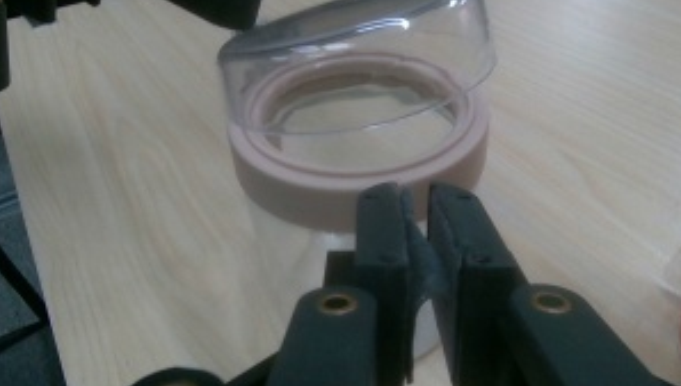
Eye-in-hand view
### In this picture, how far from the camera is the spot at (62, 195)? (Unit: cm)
Approximately 28.4 cm

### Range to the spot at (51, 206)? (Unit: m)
Approximately 0.277 m

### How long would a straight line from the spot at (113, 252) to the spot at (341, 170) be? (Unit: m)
Approximately 0.166 m

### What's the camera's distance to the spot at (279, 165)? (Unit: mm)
Approximately 135 mm

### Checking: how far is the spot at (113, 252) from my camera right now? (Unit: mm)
Approximately 248 mm

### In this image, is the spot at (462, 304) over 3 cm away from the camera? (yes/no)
Yes

